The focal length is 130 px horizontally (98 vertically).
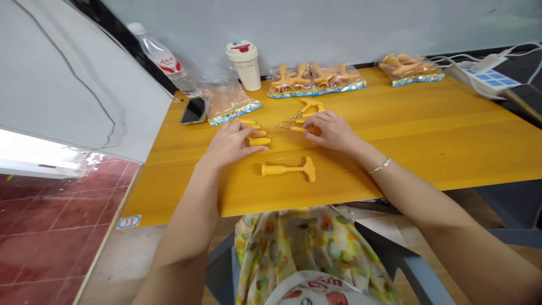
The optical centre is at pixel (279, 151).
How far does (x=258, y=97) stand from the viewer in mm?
473

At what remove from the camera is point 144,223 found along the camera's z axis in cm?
30.6

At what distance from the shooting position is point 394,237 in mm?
800

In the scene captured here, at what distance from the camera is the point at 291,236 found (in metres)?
0.354

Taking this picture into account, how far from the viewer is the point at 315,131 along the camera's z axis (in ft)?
1.000

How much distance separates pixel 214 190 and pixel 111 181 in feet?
6.799

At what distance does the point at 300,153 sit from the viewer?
33.5cm

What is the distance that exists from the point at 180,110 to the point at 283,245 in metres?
0.614

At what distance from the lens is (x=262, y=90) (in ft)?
1.629

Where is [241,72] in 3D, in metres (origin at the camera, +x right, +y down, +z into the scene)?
(-0.115, -0.318, 0.406)

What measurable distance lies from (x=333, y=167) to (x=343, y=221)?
235 mm

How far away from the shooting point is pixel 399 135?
331 mm

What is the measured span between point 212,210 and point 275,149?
21.3cm

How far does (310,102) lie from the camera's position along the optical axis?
42.3 cm

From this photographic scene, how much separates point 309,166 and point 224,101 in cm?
35.0

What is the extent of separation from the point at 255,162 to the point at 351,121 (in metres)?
0.301

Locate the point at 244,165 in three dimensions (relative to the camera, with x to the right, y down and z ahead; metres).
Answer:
(-0.084, 0.044, 0.326)

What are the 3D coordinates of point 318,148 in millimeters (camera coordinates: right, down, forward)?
(98, -9, 337)
